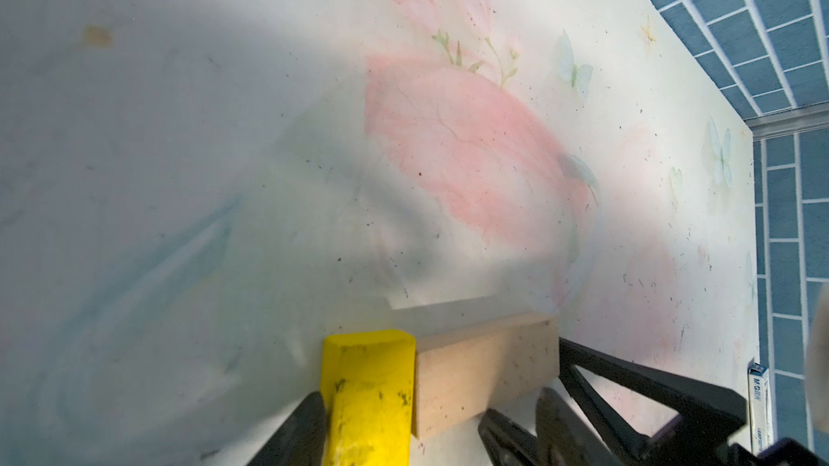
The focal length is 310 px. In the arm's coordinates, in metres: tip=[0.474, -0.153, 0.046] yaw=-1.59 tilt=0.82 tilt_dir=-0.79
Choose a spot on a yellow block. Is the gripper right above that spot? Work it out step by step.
Yellow block: at (368, 361)
Going straight down, the gripper lands at: (402, 376)
Error right in the picture ≈ -0.012 m
Error up in the picture ≈ 0.007 m
Picture right, in the arm's axes = (cos(yaw), sin(yaw)) = (cos(-1.59), sin(-1.59)) = (-0.019, -1.000)
Picture up, in the arm's axes = (-sin(yaw), cos(yaw)) = (1.000, -0.019)
Move = error right × picture right + error up × picture up = -0.012 × (-0.019, -1.000) + 0.007 × (1.000, -0.019) = (0.007, 0.012) m
Target = tip + move = (0.474, -0.153) + (0.007, 0.012) = (0.481, -0.141) m
Distance to move = √(0.007² + 0.012²) = 0.014 m
Lined up (within 0.02 m)? 0.014 < 0.02, so yes
